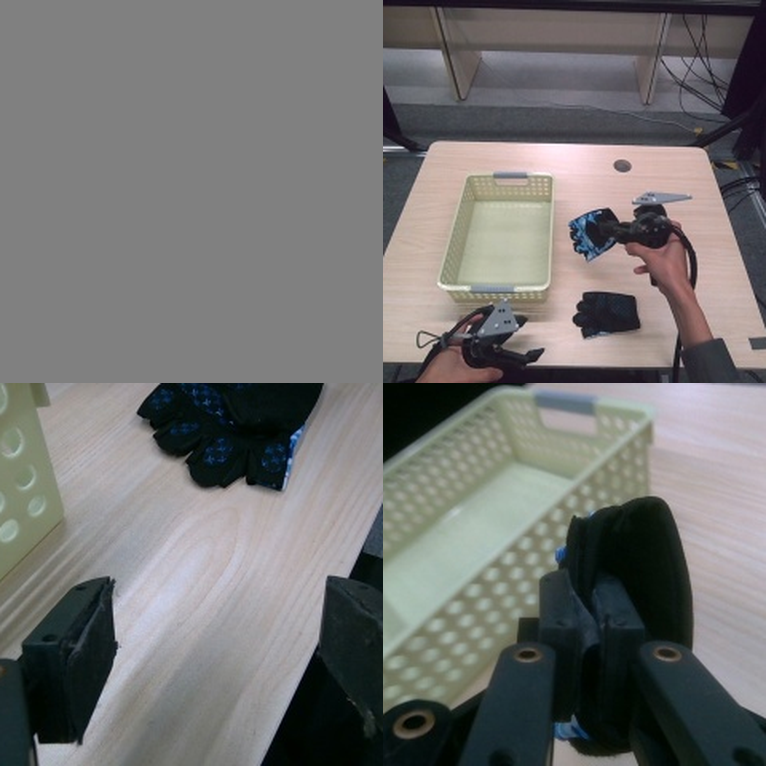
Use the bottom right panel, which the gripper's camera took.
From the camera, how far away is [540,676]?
6.4cm

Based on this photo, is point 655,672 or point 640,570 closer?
point 655,672

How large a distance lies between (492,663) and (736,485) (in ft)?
0.819

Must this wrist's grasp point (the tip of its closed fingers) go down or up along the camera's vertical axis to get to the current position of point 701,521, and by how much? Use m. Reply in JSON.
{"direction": "up", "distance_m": 0.050}

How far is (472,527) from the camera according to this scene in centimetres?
36.4

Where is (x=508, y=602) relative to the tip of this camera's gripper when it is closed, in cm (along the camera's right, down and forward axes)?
(-4.4, 1.3, 12.3)

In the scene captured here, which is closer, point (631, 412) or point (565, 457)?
point (631, 412)

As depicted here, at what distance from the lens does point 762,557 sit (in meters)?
0.257

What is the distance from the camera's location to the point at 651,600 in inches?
4.03

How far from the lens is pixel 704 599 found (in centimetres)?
24.7

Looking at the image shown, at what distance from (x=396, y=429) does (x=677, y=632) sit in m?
0.693

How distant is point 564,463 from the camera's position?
1.222 ft

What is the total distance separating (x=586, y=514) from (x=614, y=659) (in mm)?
190

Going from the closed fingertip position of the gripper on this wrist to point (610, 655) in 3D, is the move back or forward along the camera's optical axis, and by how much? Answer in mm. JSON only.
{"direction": "back", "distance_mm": 36}

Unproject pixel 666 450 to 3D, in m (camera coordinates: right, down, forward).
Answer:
(0.093, -0.126, 0.362)

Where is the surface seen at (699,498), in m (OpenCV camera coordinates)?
(0.107, -0.065, 0.308)

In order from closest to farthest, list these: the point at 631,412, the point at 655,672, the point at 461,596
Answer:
the point at 655,672
the point at 461,596
the point at 631,412

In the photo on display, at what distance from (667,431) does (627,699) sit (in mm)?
365

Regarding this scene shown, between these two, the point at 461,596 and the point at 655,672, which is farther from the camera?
the point at 461,596

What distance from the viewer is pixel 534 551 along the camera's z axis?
0.230 metres

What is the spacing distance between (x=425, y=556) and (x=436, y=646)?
0.178 m

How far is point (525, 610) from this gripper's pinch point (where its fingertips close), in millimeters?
146

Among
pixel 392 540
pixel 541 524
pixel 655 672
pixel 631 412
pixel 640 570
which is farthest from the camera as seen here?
pixel 392 540

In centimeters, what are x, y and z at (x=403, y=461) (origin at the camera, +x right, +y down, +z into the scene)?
(-17.3, -11.4, 33.5)

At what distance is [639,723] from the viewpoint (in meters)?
0.073

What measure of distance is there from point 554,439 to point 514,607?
0.203 metres

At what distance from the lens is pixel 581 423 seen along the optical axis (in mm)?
419
